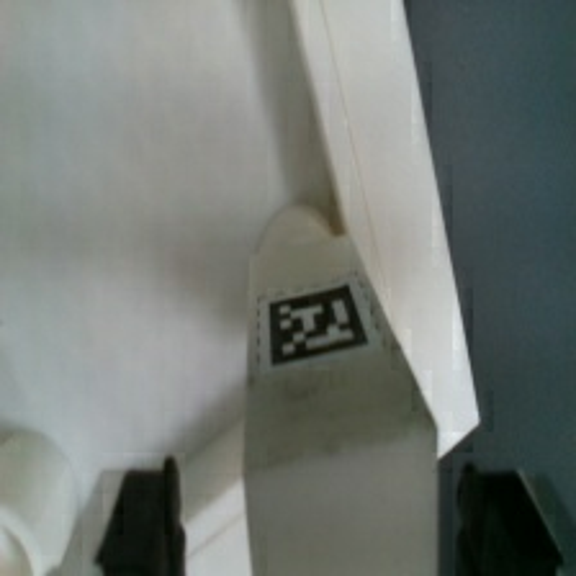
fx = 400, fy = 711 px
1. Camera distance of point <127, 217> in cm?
14.4
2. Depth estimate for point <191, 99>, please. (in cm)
13.8
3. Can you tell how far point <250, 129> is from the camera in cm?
14.2
